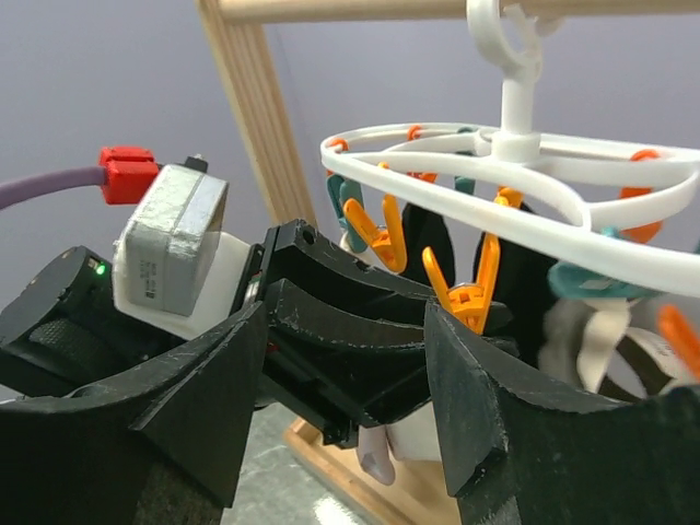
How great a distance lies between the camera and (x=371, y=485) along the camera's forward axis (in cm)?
57.8

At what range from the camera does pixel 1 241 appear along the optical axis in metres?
0.540

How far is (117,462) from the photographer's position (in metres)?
0.060

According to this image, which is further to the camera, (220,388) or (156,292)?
(156,292)

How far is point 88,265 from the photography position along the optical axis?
19.3 cm

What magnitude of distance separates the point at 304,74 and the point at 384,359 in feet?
2.090

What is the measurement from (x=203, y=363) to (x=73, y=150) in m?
0.601

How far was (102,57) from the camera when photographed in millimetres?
544

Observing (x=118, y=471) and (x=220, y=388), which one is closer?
(x=118, y=471)

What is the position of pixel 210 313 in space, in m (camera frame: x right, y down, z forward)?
(-0.061, 0.022, 0.175)

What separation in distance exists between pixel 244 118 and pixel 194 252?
0.266 metres

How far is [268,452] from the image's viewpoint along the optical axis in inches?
25.45

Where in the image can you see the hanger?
(568, 152)

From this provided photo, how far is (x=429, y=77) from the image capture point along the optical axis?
56.3cm

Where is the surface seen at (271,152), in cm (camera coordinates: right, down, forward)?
(-8.2, -10.2, 40.6)

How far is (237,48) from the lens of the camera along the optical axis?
34.8 centimetres

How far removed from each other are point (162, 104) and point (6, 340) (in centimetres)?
52.3

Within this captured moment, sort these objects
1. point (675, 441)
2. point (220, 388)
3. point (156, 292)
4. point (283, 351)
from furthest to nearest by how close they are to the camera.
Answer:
point (283, 351) > point (156, 292) > point (220, 388) > point (675, 441)
